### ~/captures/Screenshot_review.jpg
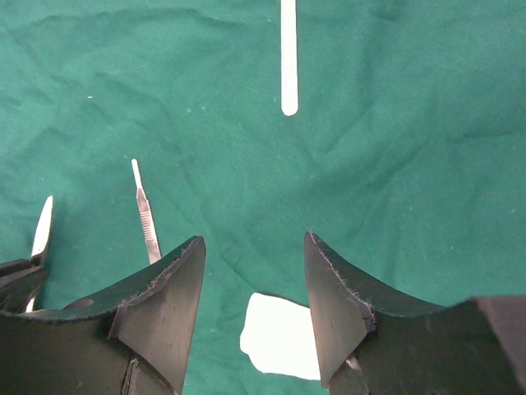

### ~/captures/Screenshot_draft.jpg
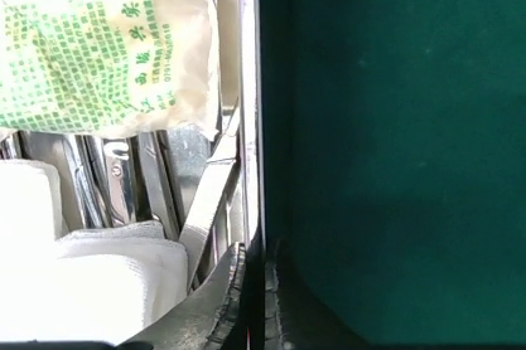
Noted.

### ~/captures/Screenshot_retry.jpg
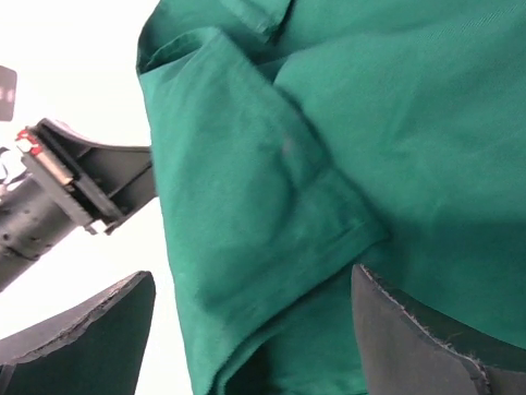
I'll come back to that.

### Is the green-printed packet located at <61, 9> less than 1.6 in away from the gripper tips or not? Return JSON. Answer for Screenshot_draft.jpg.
{"result": false}

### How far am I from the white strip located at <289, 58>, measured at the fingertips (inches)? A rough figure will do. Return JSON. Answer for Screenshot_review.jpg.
{"result_in": 6}

